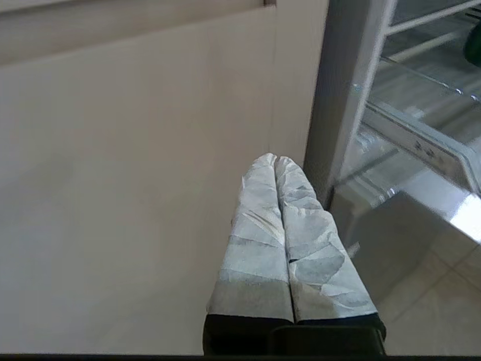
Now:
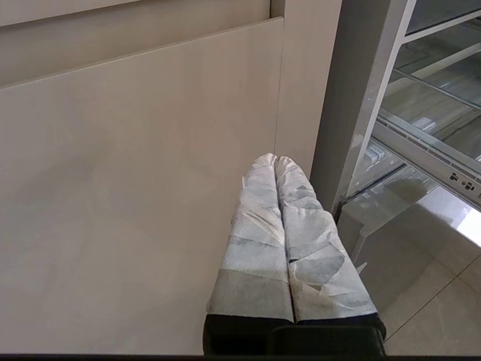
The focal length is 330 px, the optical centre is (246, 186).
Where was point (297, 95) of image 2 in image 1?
[289, 79]
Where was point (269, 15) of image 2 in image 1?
[263, 2]
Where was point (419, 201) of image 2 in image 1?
[411, 187]
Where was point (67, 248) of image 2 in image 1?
[83, 211]
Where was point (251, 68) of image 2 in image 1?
[246, 52]
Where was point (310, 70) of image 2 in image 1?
[301, 57]
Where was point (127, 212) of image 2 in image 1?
[136, 182]
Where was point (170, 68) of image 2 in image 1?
[176, 50]
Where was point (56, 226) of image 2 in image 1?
[75, 190]
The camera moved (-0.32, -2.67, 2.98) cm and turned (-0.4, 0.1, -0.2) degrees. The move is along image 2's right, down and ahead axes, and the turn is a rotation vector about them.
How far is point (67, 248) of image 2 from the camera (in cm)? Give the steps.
Match in image 1: (83, 211)
Lens distortion: small
Corrected for the turn = (83, 211) rotated by (0.4, -0.1, 0.2) degrees = (82, 208)
Shift in y = 208 - 248 = -40 px
Pixels from centre = 208 - 186 = 22 px
Depth = (focal length · move down - pixels from centre · move ahead) / shift = (330 · (-2.67) - 22 · 2.98) / (-40) = (-881.1 - 65.56) / (-40) = -946.66 / (-40) = 23.7 cm
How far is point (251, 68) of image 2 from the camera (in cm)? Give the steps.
Match in image 1: (246, 52)
Lens distortion: small
Corrected for the turn = (246, 52) rotated by (0.4, -0.1, 0.2) degrees = (246, 49)
Shift in y = 49 - 68 = -19 px
Pixels from centre = 49 - 186 = -137 px
Depth = (focal length · move down - pixels from centre · move ahead) / shift = (330 · (-2.67) - (-137) · 2.98) / (-19) = (-881.1 - (-408.26)) / (-19) = -472.84 / (-19) = 24.9 cm
